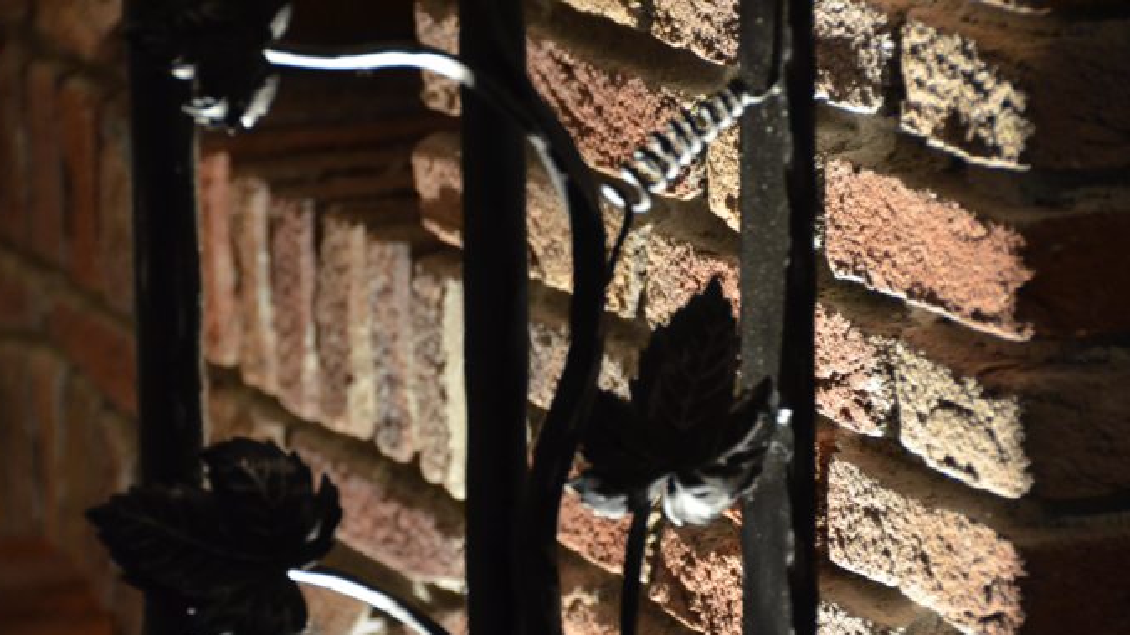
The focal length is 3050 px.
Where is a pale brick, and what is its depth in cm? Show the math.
Position in the image: (441, 371)
Edge pixels: (436, 255), (452, 495)
Apparent span = √((452 - 436)² + (495 - 255)²) = 241 px
True span ≈ 14.7 cm
Distance from the camera = focal length × true span / apparent span = 3050 × 14.7 / 241 = 186.0 cm
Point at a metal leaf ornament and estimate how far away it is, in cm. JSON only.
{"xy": [228, 550], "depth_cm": 113.6}
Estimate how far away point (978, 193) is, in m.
1.431
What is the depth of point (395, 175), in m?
2.054
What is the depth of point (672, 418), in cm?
116.5
